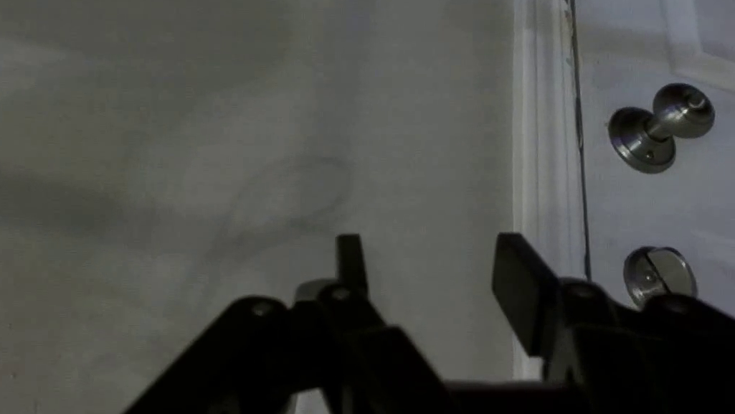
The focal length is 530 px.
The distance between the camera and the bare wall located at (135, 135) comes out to 0.358 m.
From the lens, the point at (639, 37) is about 0.509 m away.
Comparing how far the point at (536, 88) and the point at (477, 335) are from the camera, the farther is the point at (536, 88).
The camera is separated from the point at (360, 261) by 0.148 m.
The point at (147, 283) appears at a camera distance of 0.327 m.
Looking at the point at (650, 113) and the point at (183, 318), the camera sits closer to the point at (183, 318).
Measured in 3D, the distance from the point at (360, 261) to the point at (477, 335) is 0.245 m.
